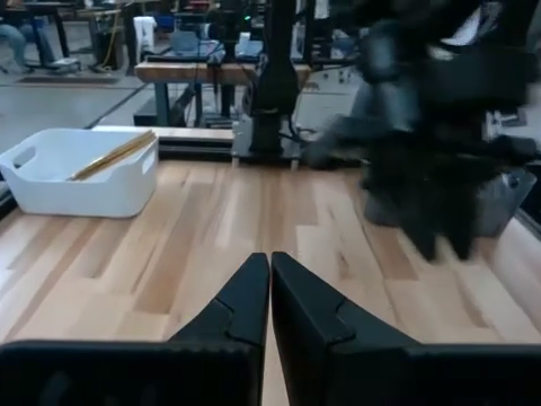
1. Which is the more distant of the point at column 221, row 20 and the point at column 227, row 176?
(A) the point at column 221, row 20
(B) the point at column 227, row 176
A
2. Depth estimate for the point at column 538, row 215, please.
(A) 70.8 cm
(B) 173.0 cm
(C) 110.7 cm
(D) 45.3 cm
A
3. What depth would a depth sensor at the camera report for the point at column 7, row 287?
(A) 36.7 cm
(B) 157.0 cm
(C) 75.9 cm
A
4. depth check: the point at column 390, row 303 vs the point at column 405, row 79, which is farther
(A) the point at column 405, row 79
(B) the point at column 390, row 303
B
